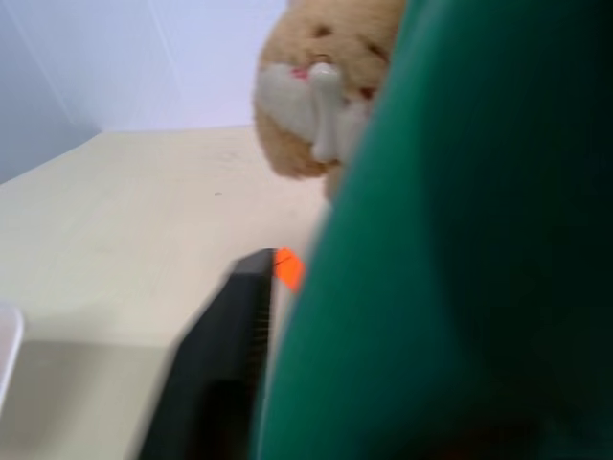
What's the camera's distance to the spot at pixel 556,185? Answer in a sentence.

In camera coordinates, the spot at pixel 556,185 has a depth of 2.4 inches.

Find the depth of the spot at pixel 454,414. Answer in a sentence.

The distance between the camera and the spot at pixel 454,414 comes out to 2.7 inches.

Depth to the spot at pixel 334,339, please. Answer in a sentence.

As far as I can tell, the spot at pixel 334,339 is 2.5 inches from the camera.

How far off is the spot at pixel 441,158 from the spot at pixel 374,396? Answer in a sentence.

The distance separating the spot at pixel 374,396 and the spot at pixel 441,158 is roughly 1.6 inches.

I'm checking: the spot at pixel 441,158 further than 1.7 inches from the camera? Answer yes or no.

Yes.

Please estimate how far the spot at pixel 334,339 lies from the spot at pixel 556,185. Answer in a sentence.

A string stretched from the spot at pixel 334,339 to the spot at pixel 556,185 would measure 1.8 inches.

